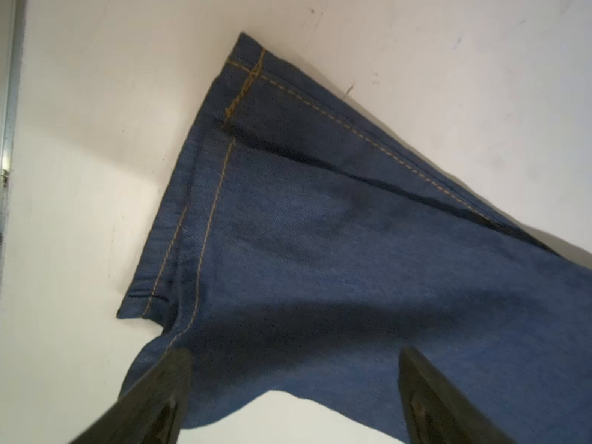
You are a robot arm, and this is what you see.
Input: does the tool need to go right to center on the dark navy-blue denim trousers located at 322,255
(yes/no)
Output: yes
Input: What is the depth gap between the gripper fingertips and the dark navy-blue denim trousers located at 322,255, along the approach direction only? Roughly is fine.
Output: 0.06 metres
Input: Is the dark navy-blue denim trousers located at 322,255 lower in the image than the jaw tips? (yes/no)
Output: no
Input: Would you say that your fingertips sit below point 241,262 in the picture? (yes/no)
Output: yes
